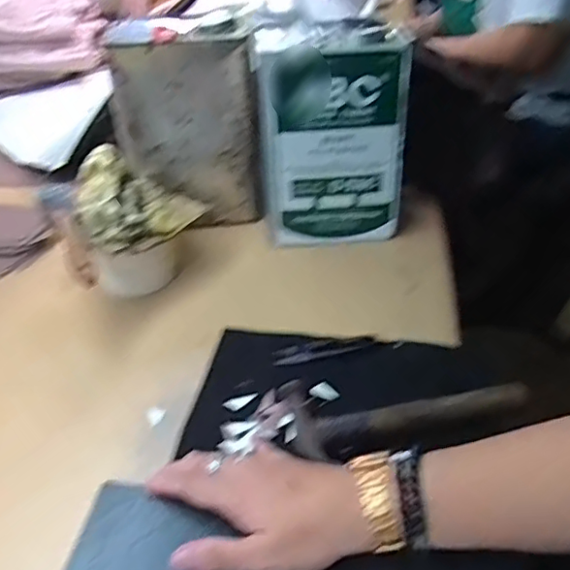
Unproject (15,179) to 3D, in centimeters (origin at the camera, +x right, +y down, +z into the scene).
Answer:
(-37.9, -14.8, 83.6)

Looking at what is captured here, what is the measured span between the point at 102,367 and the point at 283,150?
293 mm

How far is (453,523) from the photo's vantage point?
0.365 meters

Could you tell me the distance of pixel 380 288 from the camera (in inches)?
26.27

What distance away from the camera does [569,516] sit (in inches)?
13.35

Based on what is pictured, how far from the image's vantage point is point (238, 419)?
51.2 centimetres

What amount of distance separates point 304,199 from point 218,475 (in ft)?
1.172

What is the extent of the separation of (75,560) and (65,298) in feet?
1.043

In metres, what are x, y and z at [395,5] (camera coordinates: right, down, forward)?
(0.297, -0.749, 1.594)

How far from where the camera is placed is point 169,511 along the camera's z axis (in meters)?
0.418

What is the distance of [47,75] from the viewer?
1036mm

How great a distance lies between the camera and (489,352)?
1088mm

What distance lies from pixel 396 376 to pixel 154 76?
1.317ft

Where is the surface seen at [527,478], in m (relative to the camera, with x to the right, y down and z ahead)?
(0.143, 0.114, 0.350)

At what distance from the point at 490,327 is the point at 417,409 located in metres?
0.659

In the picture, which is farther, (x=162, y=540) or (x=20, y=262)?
(x=20, y=262)

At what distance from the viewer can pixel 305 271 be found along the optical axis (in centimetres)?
70.1

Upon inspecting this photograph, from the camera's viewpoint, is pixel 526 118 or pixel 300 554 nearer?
pixel 300 554

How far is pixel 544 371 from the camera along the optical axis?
1.067 meters

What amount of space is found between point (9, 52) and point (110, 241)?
24.04 inches

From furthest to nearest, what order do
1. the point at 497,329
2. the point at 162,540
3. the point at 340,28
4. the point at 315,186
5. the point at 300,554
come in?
the point at 497,329 > the point at 315,186 > the point at 340,28 > the point at 162,540 > the point at 300,554

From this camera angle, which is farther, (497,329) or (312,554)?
(497,329)

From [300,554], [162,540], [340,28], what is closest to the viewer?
[300,554]
